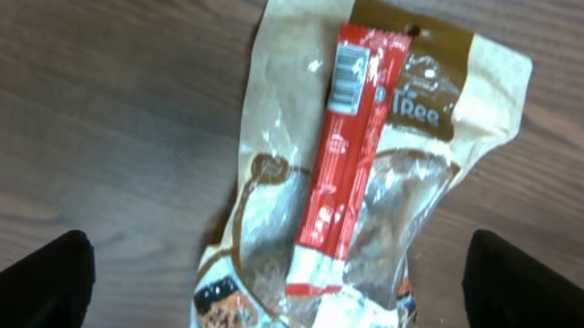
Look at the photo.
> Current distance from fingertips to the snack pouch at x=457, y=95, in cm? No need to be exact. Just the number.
17
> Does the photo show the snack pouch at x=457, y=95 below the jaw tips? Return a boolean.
false
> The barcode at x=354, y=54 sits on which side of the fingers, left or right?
right
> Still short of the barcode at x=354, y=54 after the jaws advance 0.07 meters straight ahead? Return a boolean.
true
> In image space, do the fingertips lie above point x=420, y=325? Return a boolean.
true
